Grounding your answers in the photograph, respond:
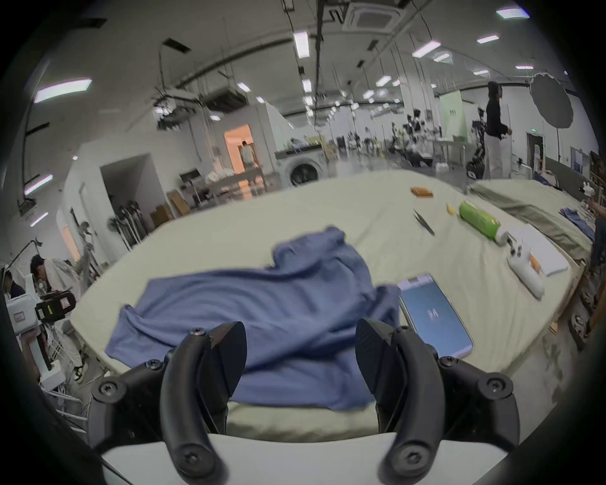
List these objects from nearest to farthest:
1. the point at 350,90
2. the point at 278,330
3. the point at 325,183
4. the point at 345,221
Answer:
the point at 278,330 < the point at 345,221 < the point at 325,183 < the point at 350,90

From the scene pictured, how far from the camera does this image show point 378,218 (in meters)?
0.499

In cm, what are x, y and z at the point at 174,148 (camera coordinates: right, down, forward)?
(-457.3, -332.6, 469.8)

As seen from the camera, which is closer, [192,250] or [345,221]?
[345,221]

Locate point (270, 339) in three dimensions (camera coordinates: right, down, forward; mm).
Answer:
(-47, 137, 228)

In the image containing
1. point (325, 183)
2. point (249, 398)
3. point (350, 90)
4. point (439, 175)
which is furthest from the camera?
point (350, 90)

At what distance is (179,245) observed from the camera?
709 mm

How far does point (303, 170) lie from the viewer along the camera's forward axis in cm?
212.3

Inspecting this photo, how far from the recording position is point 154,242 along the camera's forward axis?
0.878 metres

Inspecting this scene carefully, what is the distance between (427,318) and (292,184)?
220.8 cm

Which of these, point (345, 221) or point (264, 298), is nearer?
point (264, 298)

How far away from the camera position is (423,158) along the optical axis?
3.606 m

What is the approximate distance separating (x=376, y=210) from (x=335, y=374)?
498 millimetres

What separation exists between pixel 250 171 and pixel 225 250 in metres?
1.831

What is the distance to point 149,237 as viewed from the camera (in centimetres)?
106.9

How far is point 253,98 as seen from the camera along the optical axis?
6.206 m

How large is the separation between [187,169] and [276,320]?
7.255 meters

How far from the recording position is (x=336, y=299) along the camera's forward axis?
26.6 cm

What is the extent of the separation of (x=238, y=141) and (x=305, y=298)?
762.0 cm

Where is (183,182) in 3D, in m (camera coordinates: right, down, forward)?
(-4.245, -2.129, 5.244)

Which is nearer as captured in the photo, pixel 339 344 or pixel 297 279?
pixel 339 344

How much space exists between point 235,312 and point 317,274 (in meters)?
0.171

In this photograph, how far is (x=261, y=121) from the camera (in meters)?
5.742
